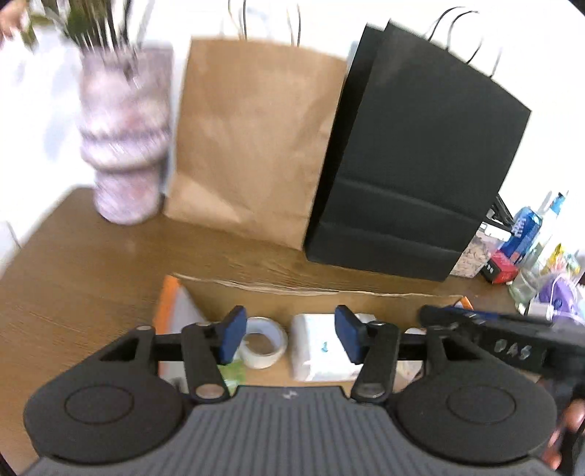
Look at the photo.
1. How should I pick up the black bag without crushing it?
Lift it gently by the thin handles at its top rather than squeezing its sides.
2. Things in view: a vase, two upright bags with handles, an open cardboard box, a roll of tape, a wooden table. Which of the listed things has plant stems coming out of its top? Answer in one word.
Vase
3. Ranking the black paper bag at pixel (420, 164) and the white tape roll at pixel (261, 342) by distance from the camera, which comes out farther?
The black paper bag.
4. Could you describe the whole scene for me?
A brown paper bag and a black bag stand on a wooden table, with a pinkish marbled vase holding stems to their left. In front of them is an open cardboard box holding a white roll of tape and a white boxy item, partly hidden by the black gripper. On the right there's a cluster of small colourful items and a blurry black camera with a hand near it.
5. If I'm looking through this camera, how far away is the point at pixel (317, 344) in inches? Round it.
9 inches.
